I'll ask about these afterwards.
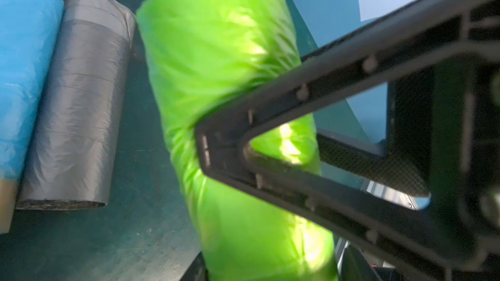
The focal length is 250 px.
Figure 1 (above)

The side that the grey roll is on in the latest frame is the left.
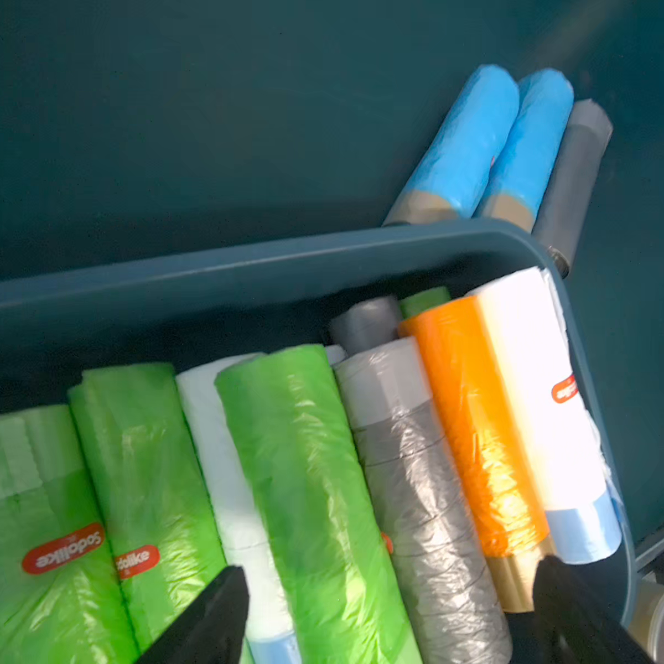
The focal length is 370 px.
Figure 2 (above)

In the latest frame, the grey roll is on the right.
